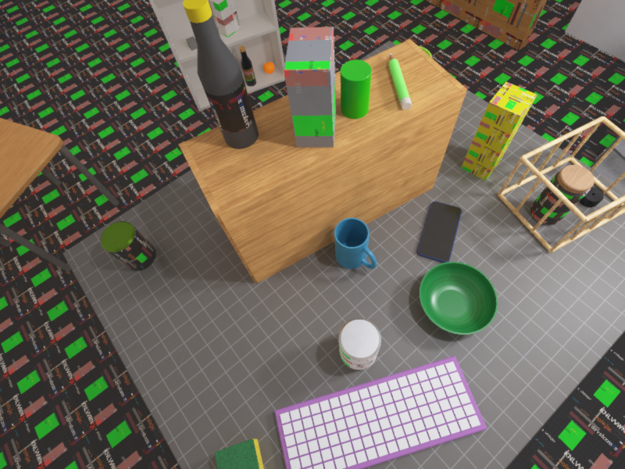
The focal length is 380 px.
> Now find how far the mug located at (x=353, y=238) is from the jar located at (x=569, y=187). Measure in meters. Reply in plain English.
The mug located at (x=353, y=238) lies at a distance from the jar located at (x=569, y=187) of about 0.435 meters.
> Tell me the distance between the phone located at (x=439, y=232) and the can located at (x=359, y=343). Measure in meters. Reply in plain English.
The real-world distance between the phone located at (x=439, y=232) and the can located at (x=359, y=343) is approximately 0.345 meters.
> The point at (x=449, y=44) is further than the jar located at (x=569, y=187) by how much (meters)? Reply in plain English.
The point at (x=449, y=44) sits deeper in the scene than the jar located at (x=569, y=187), by 1.543 meters.
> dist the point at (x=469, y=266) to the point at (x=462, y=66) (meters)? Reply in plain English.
The 3D distance between the point at (x=469, y=266) and the point at (x=462, y=66) comes to 1.830 meters.
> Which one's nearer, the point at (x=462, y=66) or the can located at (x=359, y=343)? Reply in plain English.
From the camera's viewpoint, the closer of the point at (x=462, y=66) and the can located at (x=359, y=343) is the can located at (x=359, y=343).
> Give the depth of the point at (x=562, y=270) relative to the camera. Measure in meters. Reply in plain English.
The point at (x=562, y=270) appears at a camera distance of 0.807 meters.
